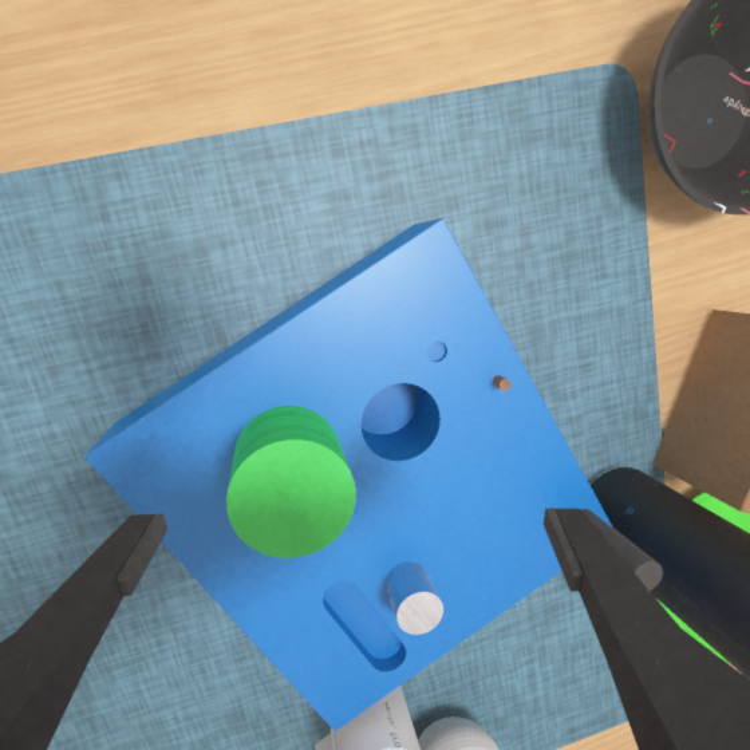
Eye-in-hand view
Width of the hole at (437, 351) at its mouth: 10 millimeters
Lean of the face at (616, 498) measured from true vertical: 0°
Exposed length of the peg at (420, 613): 24 millimeters
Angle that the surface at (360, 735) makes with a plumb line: 0°
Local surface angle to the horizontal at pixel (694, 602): 90°
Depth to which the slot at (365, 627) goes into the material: 9 millimeters
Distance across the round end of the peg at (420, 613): 22 millimeters
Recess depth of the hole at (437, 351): 3 millimeters
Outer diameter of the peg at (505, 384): 6 millimeters
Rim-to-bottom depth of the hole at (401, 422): 38 millimeters
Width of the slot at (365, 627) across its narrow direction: 19 millimeters
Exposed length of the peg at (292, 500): 43 millimeters
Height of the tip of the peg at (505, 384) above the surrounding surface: 8 millimeters
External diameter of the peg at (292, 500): 46 millimeters
